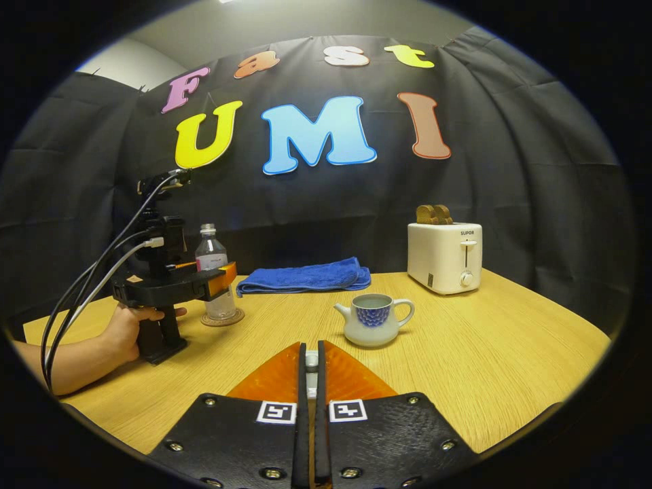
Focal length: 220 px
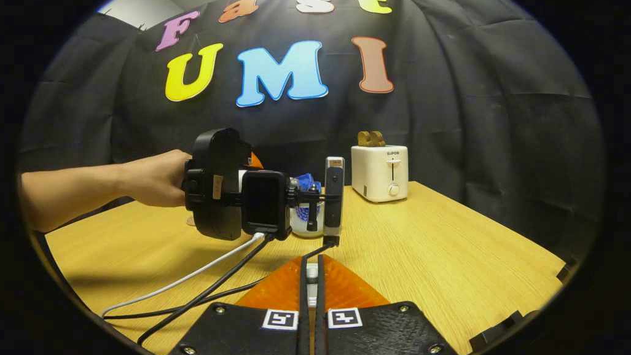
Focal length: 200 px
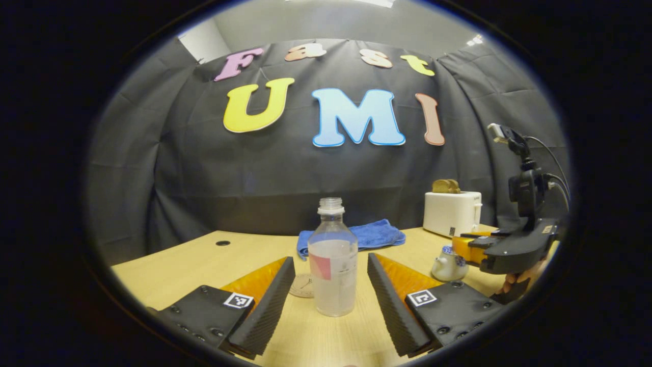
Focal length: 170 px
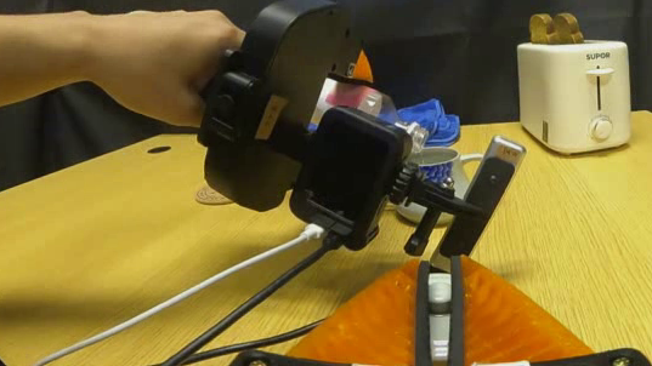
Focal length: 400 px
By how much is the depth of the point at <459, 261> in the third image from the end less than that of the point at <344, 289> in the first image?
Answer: 33.1cm
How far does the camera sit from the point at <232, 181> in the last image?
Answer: 20.1cm
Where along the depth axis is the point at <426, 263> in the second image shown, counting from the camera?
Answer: 21.5cm
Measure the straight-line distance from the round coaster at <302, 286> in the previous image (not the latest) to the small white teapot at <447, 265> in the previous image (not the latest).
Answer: 30.3cm
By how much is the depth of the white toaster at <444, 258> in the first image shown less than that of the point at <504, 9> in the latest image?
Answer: 17.7cm
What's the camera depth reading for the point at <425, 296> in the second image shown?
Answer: 15.2cm
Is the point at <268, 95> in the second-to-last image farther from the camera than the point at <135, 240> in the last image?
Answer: yes
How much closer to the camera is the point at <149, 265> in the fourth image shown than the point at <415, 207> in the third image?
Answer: 30.7cm
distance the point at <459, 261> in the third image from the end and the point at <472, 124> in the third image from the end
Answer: 62.3cm
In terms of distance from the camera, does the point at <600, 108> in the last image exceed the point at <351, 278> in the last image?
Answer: yes
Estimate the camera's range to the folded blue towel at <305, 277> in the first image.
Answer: 56.4cm
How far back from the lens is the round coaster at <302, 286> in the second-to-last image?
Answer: 27.8cm
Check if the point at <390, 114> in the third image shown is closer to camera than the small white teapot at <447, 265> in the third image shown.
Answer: no
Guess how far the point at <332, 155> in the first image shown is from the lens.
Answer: 61.6cm
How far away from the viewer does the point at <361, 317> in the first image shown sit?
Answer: 26.6cm
